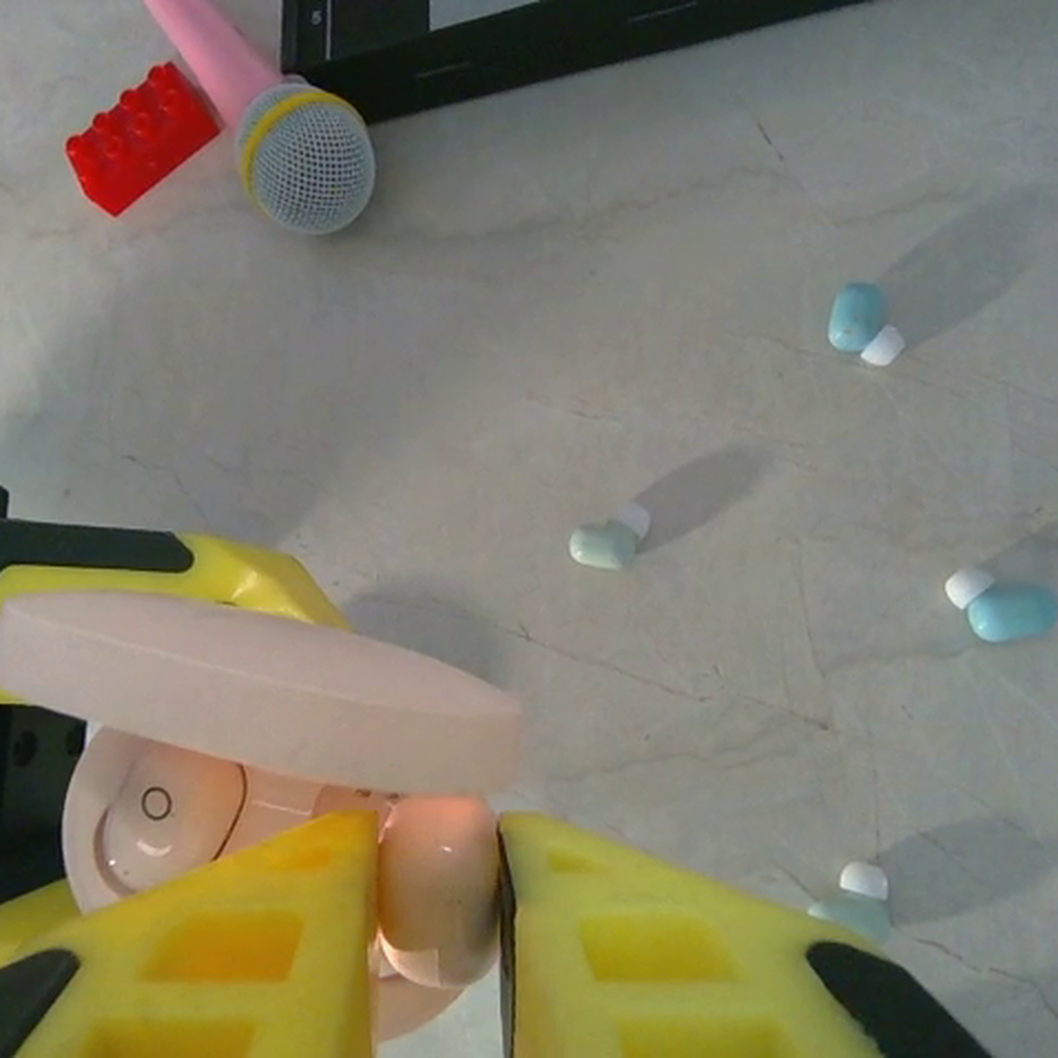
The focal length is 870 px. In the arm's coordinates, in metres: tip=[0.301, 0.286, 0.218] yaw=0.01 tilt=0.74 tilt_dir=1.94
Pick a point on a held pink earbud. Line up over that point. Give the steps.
Held pink earbud: at (437, 870)
Going straight down, the gripper lands at: (439, 857)
Error right in the picture ~ 0.002 m
Error up in the picture ~ 0.000 m
Picture right, in the arm's axes = (cos(yaw), sin(yaw)) = (cos(0.01), sin(0.01)) = (1.000, 0.010)
Picture up, in the arm's axes = (-sin(yaw), cos(yaw)) = (-0.010, 1.000)
Move = error right * picture right + error up * picture up = 0.002 * (1.000, 0.010) + 0.000 * (-0.010, 1.000) = (0.002, 0.000) m
New position = tip + move = (0.301, 0.286) + (0.002, 0.000) = (0.303, 0.286) m
Length of the move = sqrt(0.002**2 + 0.000**2) = 0.002 m
Already lined up (within 0.02 m)? 0.002 < 0.02, so yes
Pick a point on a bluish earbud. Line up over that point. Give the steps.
Bluish earbud: at (857, 322)
Going straight down, the gripper lands at: (439, 857)
Error right in the picture ~ 0.078 m
Error up in the picture ~ 0.134 m
Picture right, in the arm's axes = (cos(yaw), sin(yaw)) = (cos(0.01), sin(0.01)) = (1.000, 0.010)
Picture up, in the arm's axes = (-sin(yaw), cos(yaw)) = (-0.010, 1.000)
Move = error right * picture right + error up * picture up = 0.078 * (1.000, 0.010) + 0.134 * (-0.010, 1.000) = (0.077, 0.135) m
New position = tip + move = (0.301, 0.286) + (0.077, 0.135) = (0.378, 0.421) m
Length of the move = sqrt(0.077**2 + 0.135**2) = 0.155 m
Already lined up (within 0.02 m)? 0.155 >= 0.02, so no
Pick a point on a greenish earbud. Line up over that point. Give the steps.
Greenish earbud: at (607, 547)
Going straight down, the gripper lands at: (439, 857)
Error right in the picture ~ -0.003 m
Error up in the picture ~ 0.071 m
Picture right, in the arm's axes = (cos(yaw), sin(yaw)) = (cos(0.01), sin(0.01)) = (1.000, 0.010)
Picture up, in the arm's axes = (-sin(yaw), cos(yaw)) = (-0.010, 1.000)
Move = error right * picture right + error up * picture up = -0.003 * (1.000, 0.010) + 0.071 * (-0.010, 1.000) = (-0.004, 0.071) m
New position = tip + move = (0.301, 0.286) + (-0.004, 0.071) = (0.297, 0.357) m
Length of the move = sqrt((-0.004)**2 + 0.071**2) = 0.071 m
Already lined up (within 0.02 m)? 0.071 >= 0.02, so no
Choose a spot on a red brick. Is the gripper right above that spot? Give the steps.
Red brick: at (142, 140)
Going straight down, the gripper lands at: (439, 857)
Error right in the picture ~ -0.189 m
Error up in the picture ~ 0.264 m
Picture right, in the arm's axes = (cos(yaw), sin(yaw)) = (cos(0.01), sin(0.01)) = (1.000, 0.010)
Picture up, in the arm's axes = (-sin(yaw), cos(yaw)) = (-0.010, 1.000)
Move = error right * picture right + error up * picture up = -0.189 * (1.000, 0.010) + 0.264 * (-0.010, 1.000) = (-0.192, 0.262) m
New position = tip + move = (0.301, 0.286) + (-0.192, 0.262) = (0.109, 0.548) m
Length of the move = sqrt((-0.192)**2 + 0.262**2) = 0.325 m
Lined up (within 0.02 m)? 0.325 >= 0.02, so no
